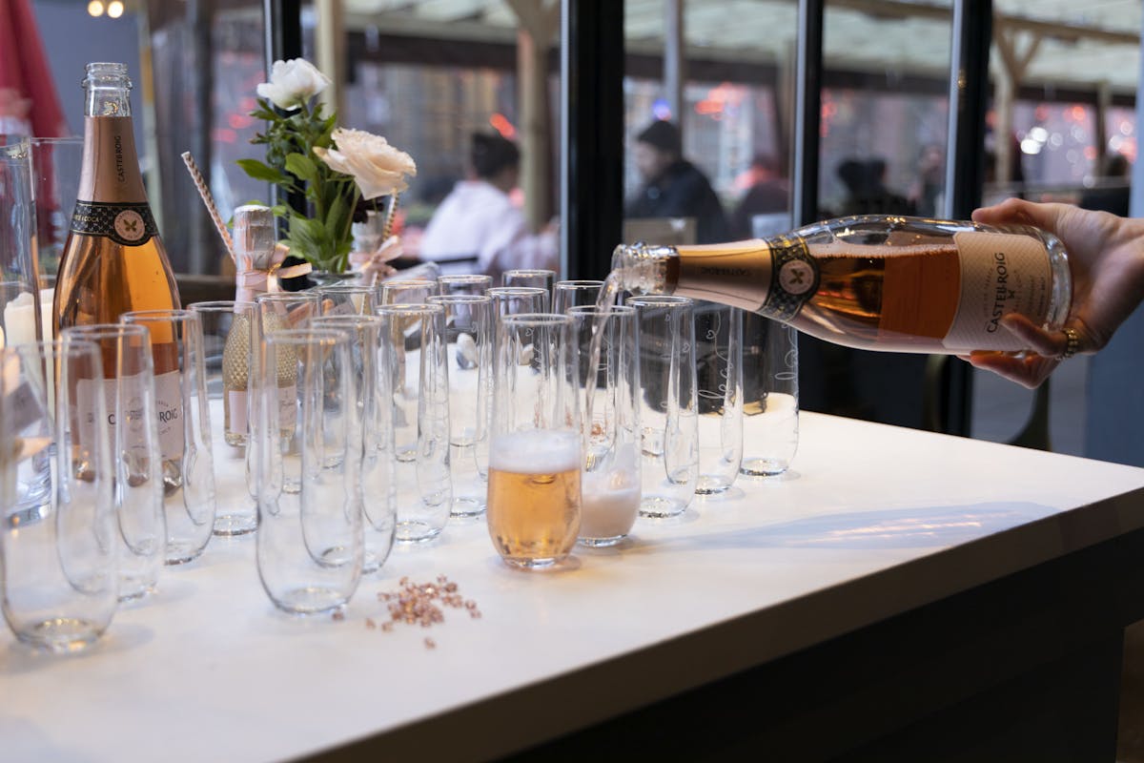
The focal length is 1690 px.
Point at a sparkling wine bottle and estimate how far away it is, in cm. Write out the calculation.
Position in the image: (873, 280)
Endpoints: (612, 270), (1069, 287)
Size in pixels = sqrt((1069 - 612)**2 + (287 - 270)**2) = 457 px
True size ~ 28.6 cm
Depth = focal length * true size / size in pixels = 1690 * 28.6 / 457 = 105.8 cm
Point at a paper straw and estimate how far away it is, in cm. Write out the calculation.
Position in the image: (210, 202)
Endpoints: (184, 151), (235, 263)
Size in pixels = sqrt((235 - 184)**2 + (263 - 151)**2) = 123 px
True size ~ 8.8 cm
Depth = focal length * true size / size in pixels = 1690 * 8.8 / 123 = 120.9 cm
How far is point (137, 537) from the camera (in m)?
0.91
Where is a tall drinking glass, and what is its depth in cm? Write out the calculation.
Position in the image: (310, 472)
Endpoints: (310, 331), (310, 612)
Size in pixels = 612 - 331 = 281 px
True size ~ 14.8 cm
Depth = focal length * true size / size in pixels = 1690 * 14.8 / 281 = 89.0 cm
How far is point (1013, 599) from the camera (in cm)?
106.8
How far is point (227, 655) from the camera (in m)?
0.86
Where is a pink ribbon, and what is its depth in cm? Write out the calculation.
Position in the image: (265, 277)
Endpoints: (234, 290), (308, 262)
Size in pixels = sqrt((308 - 234)**2 + (290 - 262)**2) = 79 px
True size ~ 5.5 cm
Depth = focal length * true size / size in pixels = 1690 * 5.5 / 79 = 117.7 cm
